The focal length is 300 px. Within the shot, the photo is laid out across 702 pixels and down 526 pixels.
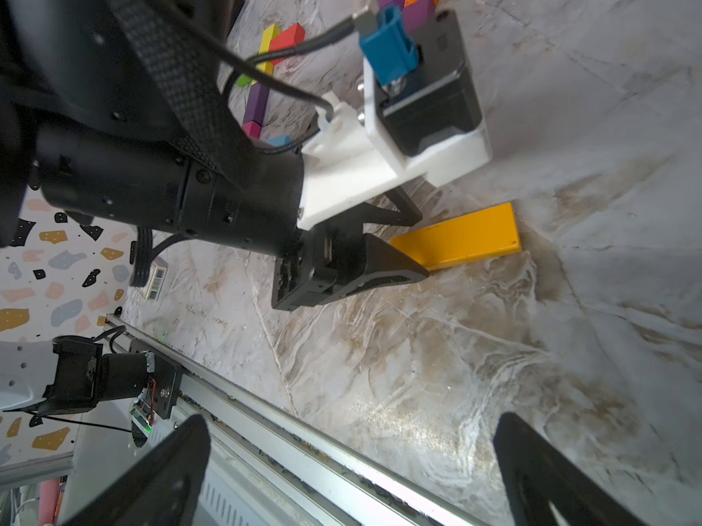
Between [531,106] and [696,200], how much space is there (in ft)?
0.349

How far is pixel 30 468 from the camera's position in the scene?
593mm

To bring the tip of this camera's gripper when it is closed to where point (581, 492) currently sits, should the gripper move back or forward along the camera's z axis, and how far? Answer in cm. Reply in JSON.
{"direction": "back", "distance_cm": 3.2}

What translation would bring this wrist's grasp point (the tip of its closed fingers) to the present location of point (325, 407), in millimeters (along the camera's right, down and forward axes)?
(-25, 71, 169)

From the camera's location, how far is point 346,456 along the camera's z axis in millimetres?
242

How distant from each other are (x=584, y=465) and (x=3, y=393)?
0.529 metres

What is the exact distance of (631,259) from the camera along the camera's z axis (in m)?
0.161

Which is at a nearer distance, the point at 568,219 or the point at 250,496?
the point at 568,219

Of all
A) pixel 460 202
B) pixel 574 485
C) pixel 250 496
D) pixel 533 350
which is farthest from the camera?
pixel 250 496

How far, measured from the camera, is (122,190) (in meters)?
0.122

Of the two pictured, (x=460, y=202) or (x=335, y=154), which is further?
(x=460, y=202)

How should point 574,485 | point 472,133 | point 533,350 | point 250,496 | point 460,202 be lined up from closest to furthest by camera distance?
point 574,485 → point 472,133 → point 533,350 → point 460,202 → point 250,496

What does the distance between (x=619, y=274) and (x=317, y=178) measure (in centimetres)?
17.2

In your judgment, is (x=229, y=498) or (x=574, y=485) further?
(x=229, y=498)

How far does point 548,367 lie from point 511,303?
0.040 meters

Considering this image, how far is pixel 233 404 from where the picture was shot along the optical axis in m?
0.348

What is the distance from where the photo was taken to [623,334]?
157 mm

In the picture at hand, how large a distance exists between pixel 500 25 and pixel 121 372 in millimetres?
595

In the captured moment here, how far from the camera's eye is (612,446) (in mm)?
151

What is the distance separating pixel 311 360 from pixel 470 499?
15.9cm

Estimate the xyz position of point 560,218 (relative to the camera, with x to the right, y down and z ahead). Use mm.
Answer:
(132, -26, 185)

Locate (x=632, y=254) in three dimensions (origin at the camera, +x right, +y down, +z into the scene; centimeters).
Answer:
(15.5, -0.5, 16.1)

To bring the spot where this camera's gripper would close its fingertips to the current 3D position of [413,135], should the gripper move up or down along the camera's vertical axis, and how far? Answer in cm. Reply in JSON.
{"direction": "up", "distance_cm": 9.2}

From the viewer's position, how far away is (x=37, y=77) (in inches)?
3.74

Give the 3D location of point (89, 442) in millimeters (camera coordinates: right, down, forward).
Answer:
(-518, 333, 591)

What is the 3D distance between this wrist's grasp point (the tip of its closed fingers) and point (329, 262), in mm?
74

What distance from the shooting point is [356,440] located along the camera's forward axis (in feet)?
0.786
